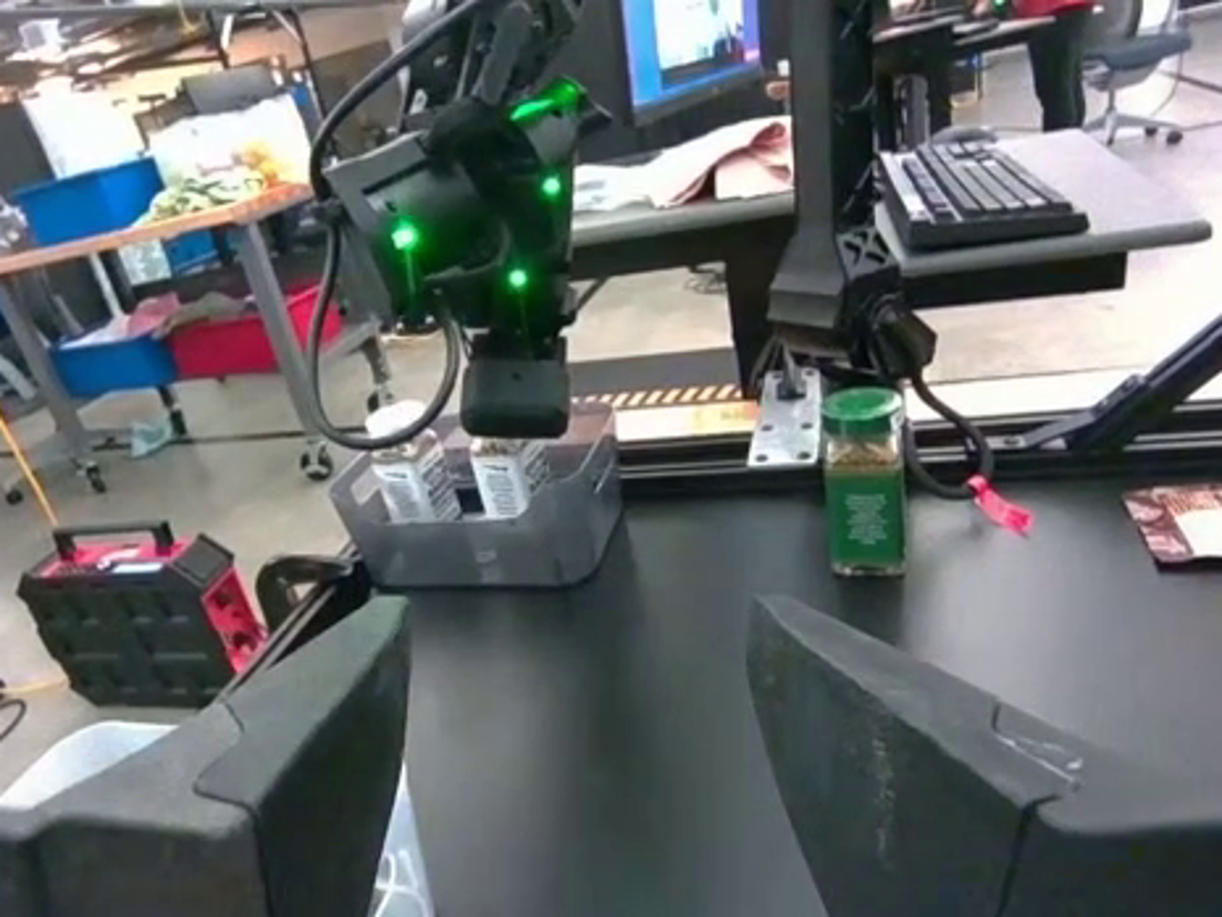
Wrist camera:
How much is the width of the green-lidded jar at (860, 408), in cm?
Around 4.1 cm, I'd say.

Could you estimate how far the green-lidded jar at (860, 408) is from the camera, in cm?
The green-lidded jar at (860, 408) sits about 48.3 cm away.

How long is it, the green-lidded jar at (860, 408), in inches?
4.4 in or so.

